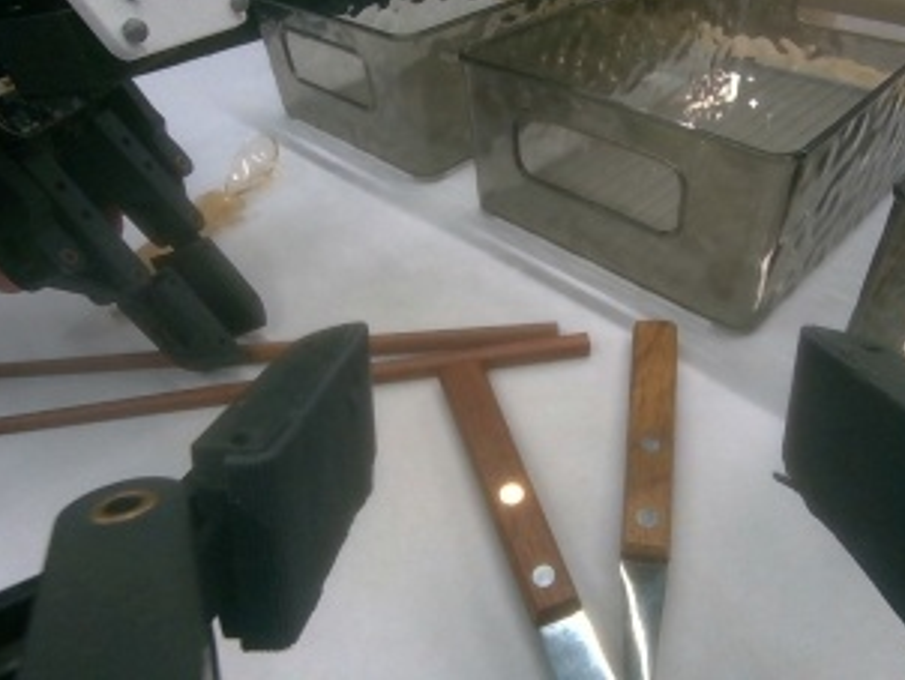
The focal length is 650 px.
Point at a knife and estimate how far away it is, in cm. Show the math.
Pixel: (540, 576)
Opposite edges: (500, 535), (544, 516)
Span in pixels = √((544 − 500)² + (535 − 516)²) = 48 px
Physical span ≈ 1.3 cm
Distance = focal length × physical span ÷ span in pixels = 650 × 1.3 ÷ 48 = 17.6 cm
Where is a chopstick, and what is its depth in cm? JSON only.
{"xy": [453, 340], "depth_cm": 25.1}
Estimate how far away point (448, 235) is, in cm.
31.2
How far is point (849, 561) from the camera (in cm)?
18.1
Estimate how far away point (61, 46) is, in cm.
16.7
